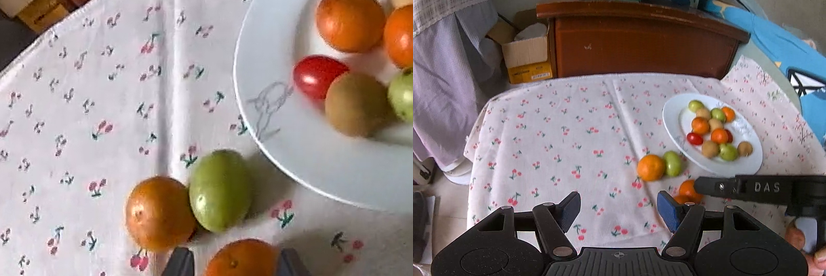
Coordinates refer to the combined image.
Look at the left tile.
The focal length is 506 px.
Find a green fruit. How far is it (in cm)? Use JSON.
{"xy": [221, 191], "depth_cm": 21.1}
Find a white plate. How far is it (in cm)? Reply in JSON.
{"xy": [372, 184], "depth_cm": 18.2}
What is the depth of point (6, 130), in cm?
39.6
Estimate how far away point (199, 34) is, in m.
0.312
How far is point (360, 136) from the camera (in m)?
0.198
